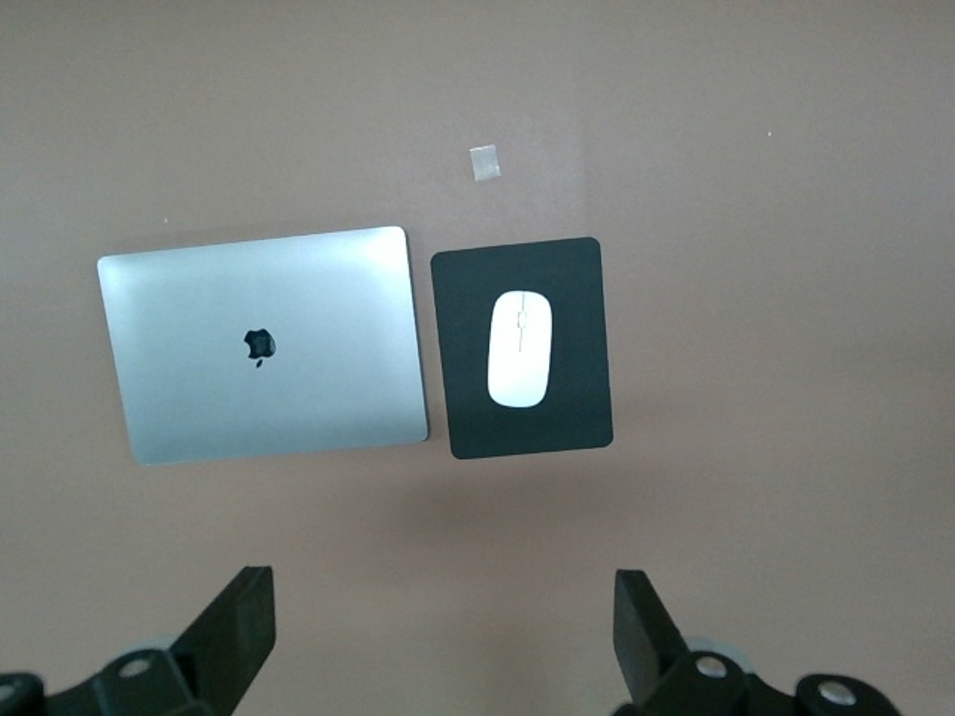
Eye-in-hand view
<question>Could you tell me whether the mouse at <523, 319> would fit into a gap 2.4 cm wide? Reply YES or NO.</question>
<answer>NO</answer>
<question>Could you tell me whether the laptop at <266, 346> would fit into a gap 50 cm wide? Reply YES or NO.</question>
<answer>YES</answer>
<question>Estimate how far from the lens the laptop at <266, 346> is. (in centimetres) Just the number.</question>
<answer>56.2</answer>
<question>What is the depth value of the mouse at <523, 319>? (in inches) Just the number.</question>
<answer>21.6</answer>
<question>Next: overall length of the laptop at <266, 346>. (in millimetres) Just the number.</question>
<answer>302</answer>
